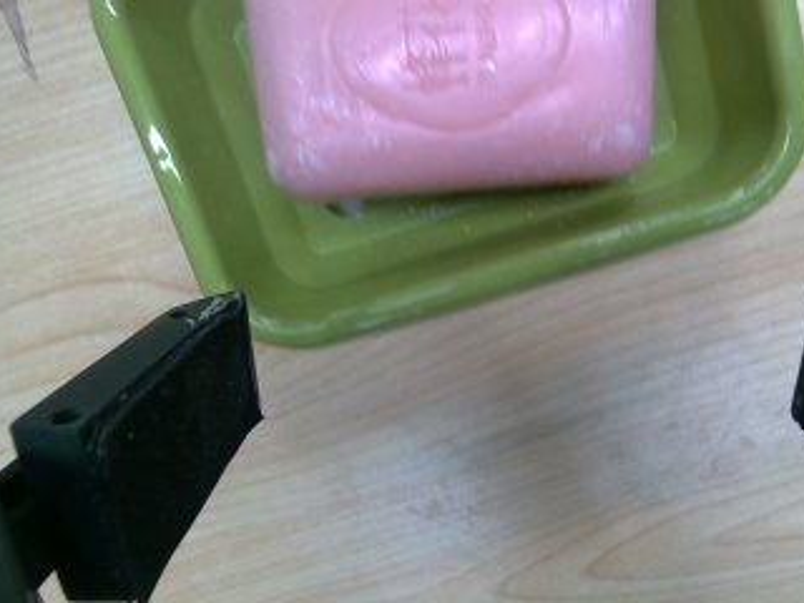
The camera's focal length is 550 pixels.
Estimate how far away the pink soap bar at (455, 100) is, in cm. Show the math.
Actual size ~ 7.3 cm
Edge pixels: (260, 100), (651, 100)
Apparent size = 651 - 260 = 391 px
Distance from the camera = focal length * actual size / apparent size = 550 * 7.3 / 391 = 10.3 cm
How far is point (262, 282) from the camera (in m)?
0.124
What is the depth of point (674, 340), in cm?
15.1
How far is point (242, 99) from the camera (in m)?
0.130
